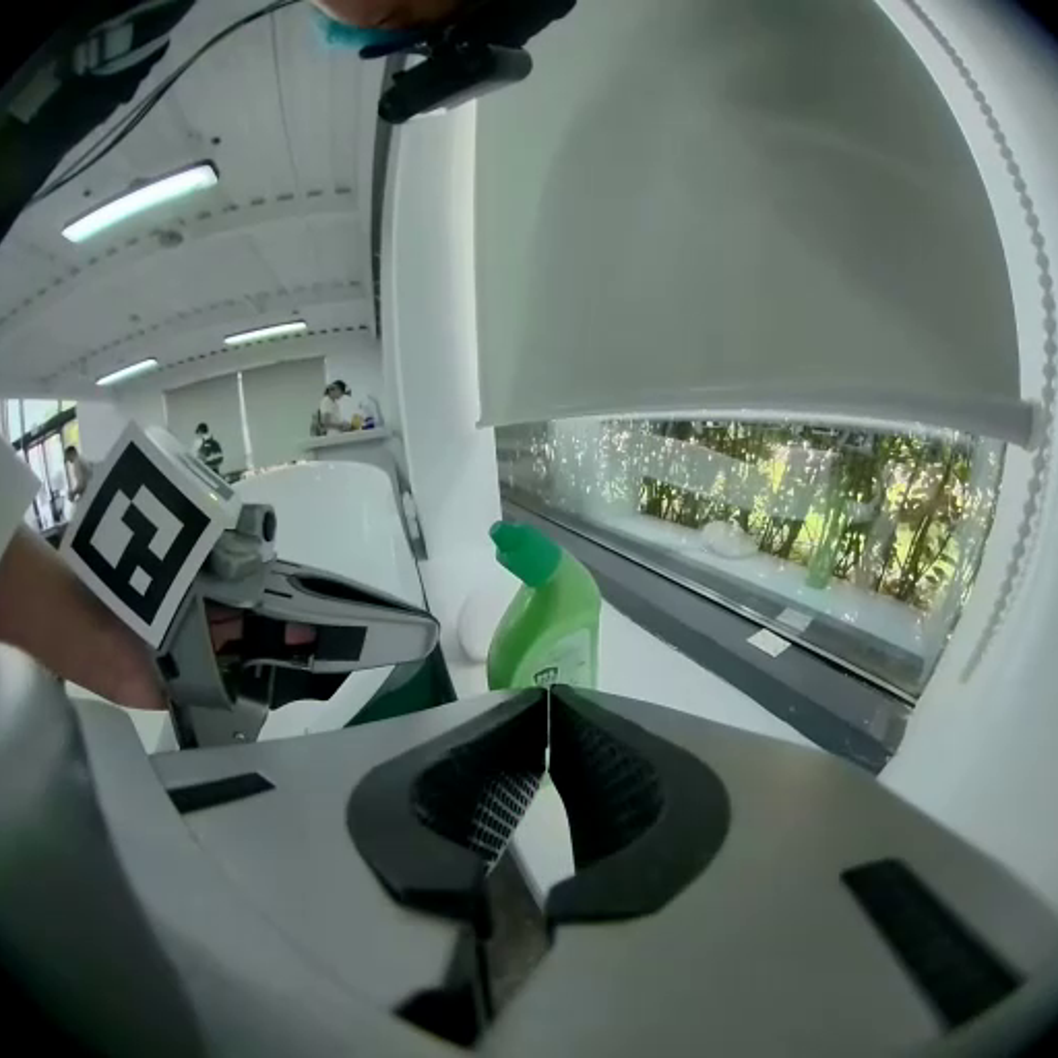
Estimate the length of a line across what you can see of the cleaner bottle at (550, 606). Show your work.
True span ≈ 5.9 cm
Edge pixels: (509, 605), (599, 608)
Apparent span = √((599 - 509)² + (608 - 605)²) = 90 px
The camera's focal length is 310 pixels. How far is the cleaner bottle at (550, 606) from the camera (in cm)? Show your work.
Distance from the camera = focal length · true span / apparent span = 310 · 5.9 / 90 = 20.3 cm
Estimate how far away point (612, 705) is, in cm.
8.7
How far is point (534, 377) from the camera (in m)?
0.43
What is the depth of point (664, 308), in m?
0.21
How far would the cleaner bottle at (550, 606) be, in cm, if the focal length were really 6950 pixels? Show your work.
Distance from the camera = focal length · true span / apparent span = 6950 · 5.9 / 90 = 455.6 cm
